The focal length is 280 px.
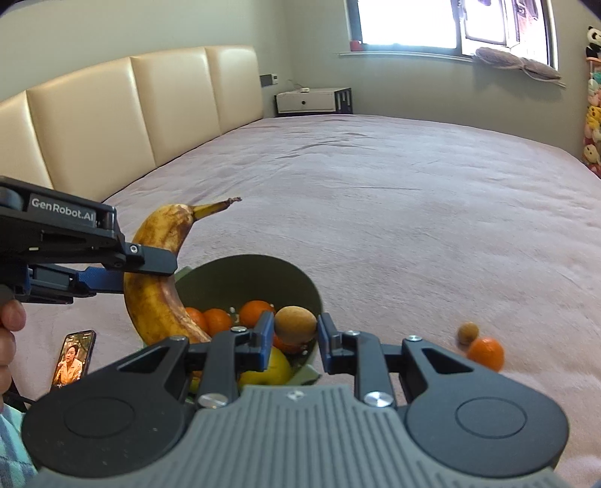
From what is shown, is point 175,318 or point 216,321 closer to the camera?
point 175,318

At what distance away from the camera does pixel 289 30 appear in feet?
5.999

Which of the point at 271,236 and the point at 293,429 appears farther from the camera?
the point at 271,236

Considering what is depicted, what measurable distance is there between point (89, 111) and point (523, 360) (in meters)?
1.274

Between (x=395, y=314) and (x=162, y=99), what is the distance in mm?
1199

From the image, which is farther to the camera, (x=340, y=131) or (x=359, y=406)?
(x=340, y=131)

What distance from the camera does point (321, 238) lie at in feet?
1.633

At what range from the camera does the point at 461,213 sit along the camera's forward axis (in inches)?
19.91

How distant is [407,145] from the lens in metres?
0.905

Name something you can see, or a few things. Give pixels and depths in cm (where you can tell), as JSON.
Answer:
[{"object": "small brown fruit", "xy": [295, 324], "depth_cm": 13.2}, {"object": "phone", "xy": [73, 359], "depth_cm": 30.8}, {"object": "yellow fruit", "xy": [271, 372]}, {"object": "green bowl", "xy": [286, 274], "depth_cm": 32.5}, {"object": "orange", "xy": [485, 353], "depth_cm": 23.2}]

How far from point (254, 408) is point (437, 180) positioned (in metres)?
0.734

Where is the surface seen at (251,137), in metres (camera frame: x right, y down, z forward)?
(-0.215, -0.546, 1.241)

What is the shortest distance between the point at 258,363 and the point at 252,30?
6.964 feet

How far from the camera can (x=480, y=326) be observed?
0.292m

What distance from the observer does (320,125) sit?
127.7 cm

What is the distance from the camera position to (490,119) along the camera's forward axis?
5.126ft

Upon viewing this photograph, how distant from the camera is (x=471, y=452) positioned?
3.6cm

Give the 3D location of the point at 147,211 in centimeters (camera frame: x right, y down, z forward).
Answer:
(-42.0, -11.7, 70.8)
